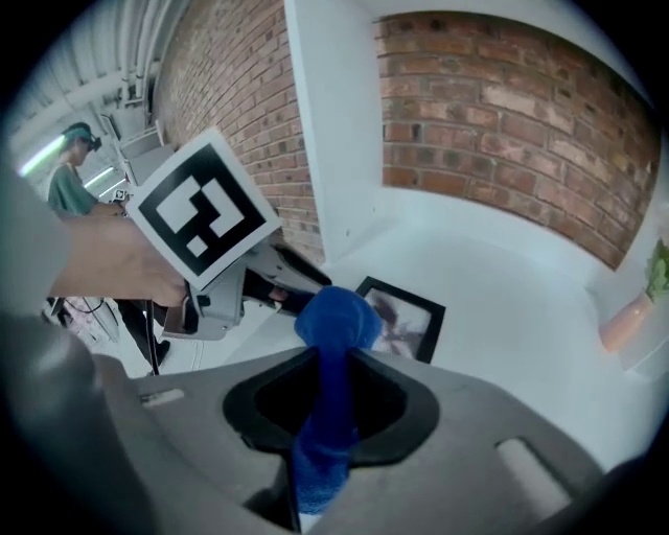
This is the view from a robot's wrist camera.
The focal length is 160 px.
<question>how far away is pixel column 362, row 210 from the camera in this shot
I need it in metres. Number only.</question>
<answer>0.313</answer>
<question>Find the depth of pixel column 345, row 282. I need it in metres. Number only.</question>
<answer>0.240</answer>
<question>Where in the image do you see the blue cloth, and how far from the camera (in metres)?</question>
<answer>column 337, row 319, 0.111 m</answer>
